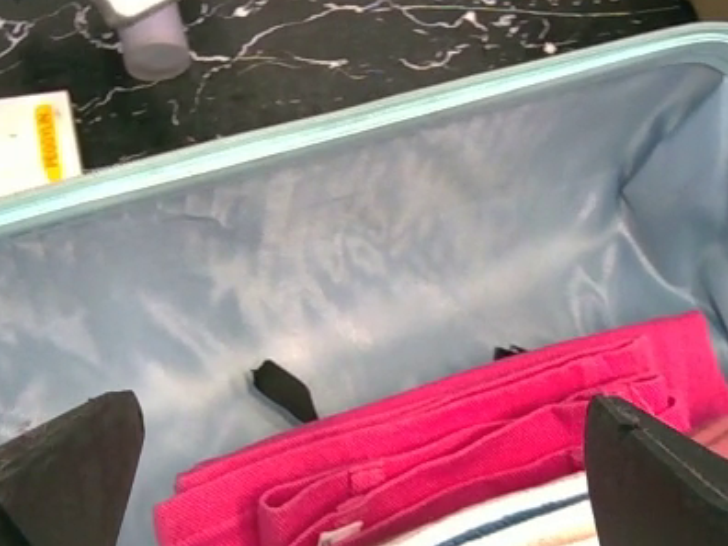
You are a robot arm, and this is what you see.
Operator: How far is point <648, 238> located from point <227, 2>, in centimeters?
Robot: 25.6 cm
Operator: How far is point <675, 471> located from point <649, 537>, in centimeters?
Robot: 1.5 cm
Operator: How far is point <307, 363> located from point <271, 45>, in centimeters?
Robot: 17.3 cm
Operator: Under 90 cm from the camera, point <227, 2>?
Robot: Yes
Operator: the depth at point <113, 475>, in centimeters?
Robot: 13.6 cm
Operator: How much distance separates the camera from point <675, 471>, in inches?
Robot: 3.9 in
